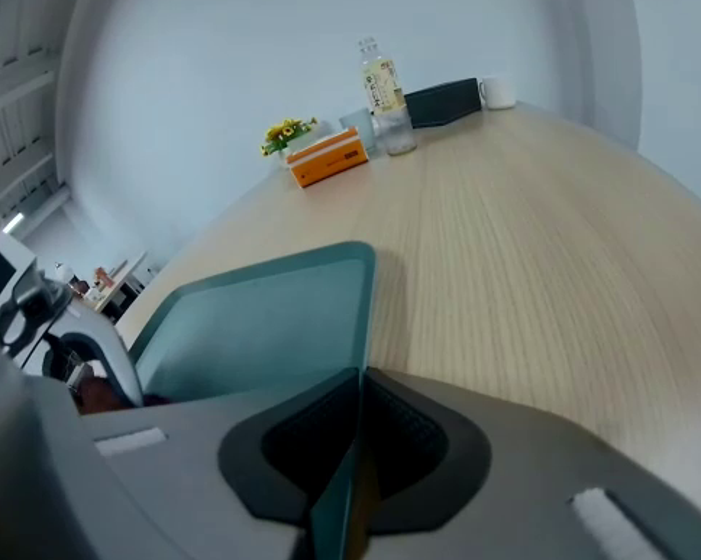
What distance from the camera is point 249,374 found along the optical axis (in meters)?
0.151

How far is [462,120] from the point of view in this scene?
43.5 centimetres

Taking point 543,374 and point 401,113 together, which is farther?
point 401,113

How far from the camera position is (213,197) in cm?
119.8

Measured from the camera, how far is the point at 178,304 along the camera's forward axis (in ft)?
0.816

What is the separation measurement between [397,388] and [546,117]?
0.578m

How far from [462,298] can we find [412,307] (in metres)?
0.033

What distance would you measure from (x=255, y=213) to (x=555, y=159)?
0.550 m

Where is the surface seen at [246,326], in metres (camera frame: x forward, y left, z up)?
(0.178, 0.088, -0.040)

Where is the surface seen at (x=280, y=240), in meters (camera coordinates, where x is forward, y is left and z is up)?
(0.296, 0.098, 0.054)

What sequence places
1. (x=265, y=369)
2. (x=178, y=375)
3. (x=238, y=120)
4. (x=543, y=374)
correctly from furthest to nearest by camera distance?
1. (x=238, y=120)
2. (x=178, y=375)
3. (x=265, y=369)
4. (x=543, y=374)

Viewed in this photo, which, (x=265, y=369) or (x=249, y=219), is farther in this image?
(x=249, y=219)

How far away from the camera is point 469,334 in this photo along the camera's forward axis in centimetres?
10.9

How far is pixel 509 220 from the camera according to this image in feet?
0.494

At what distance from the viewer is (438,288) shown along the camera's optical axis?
0.455ft

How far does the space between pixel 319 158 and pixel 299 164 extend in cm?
4.4

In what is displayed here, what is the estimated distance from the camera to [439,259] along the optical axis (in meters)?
0.155

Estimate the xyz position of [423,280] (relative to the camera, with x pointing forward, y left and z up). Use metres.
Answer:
(0.149, -0.052, 0.000)

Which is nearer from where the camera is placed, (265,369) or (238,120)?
(265,369)

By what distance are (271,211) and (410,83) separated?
64.7 centimetres

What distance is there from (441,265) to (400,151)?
0.320 m

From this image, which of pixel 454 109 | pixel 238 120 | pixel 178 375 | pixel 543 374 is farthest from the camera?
pixel 238 120

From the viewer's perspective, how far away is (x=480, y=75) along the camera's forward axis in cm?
46.2
